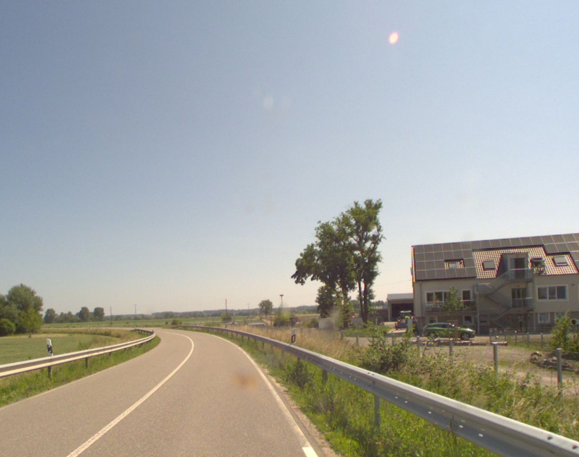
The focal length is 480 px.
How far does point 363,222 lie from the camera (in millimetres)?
62787

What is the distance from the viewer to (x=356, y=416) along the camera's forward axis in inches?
266

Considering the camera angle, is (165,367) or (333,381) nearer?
(333,381)

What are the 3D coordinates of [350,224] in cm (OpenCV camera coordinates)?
(815, -38, 6904)

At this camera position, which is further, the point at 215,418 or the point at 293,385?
the point at 293,385

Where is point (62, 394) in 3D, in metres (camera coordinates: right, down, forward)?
(-5.63, 3.97, 10.84)

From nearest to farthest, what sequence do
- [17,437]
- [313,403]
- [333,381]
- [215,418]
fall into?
[17,437] → [215,418] → [313,403] → [333,381]

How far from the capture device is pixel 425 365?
1199cm

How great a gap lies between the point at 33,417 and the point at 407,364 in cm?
882

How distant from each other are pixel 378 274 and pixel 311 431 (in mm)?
60420

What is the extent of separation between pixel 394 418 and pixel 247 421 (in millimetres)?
2178

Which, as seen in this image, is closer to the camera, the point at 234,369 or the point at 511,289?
the point at 234,369

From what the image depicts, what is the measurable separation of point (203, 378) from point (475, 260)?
161 ft

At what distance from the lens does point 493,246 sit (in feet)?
190

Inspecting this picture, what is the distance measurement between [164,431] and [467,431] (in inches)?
169

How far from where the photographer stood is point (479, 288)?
53.6 metres

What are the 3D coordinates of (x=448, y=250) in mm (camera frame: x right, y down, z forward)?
(18253, 2783, 58646)

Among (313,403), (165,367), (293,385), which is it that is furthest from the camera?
(165,367)

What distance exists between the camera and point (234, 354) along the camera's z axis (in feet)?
76.3

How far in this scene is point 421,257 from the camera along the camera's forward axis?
58.6 meters

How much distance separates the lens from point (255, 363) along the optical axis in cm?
1778

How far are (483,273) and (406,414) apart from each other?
2030 inches

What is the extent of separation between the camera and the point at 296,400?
355 inches
